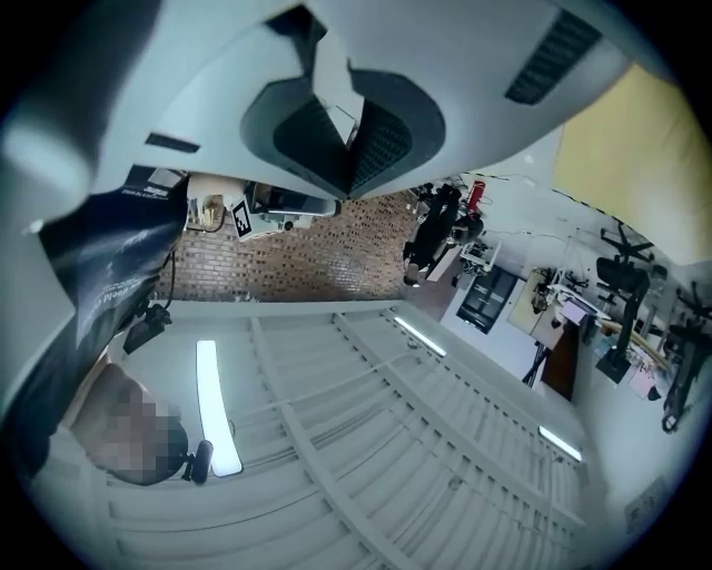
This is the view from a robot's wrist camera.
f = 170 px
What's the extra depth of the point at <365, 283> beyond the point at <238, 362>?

About 1.61 meters

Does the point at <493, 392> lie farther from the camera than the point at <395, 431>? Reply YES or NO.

YES

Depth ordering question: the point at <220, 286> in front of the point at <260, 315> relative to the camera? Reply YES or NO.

YES

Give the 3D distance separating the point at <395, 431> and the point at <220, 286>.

About 2.62 meters

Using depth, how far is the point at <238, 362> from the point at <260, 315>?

About 0.73 meters

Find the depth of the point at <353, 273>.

About 2.93 meters

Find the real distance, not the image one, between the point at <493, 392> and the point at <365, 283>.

About 3.23 meters

